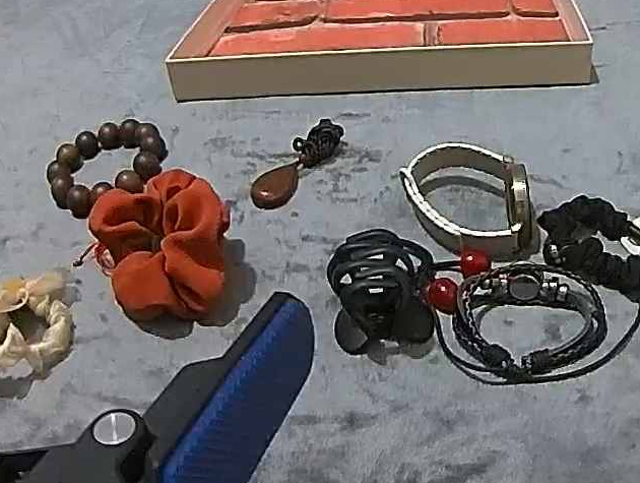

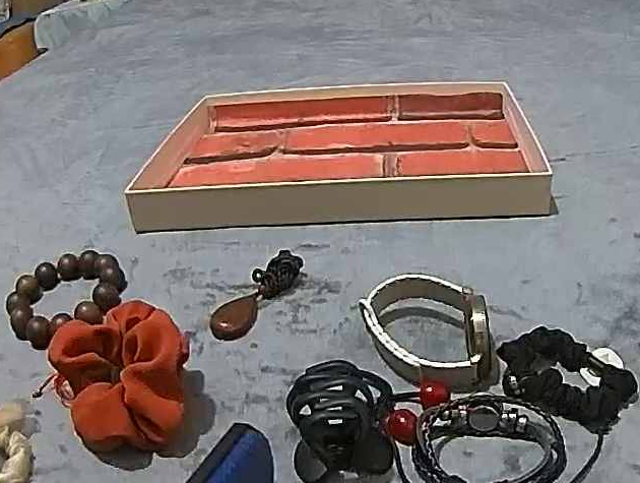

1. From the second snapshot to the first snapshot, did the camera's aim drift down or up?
Down
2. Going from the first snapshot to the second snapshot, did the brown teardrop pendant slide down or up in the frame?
Down
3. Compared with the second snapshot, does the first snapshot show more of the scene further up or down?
Down
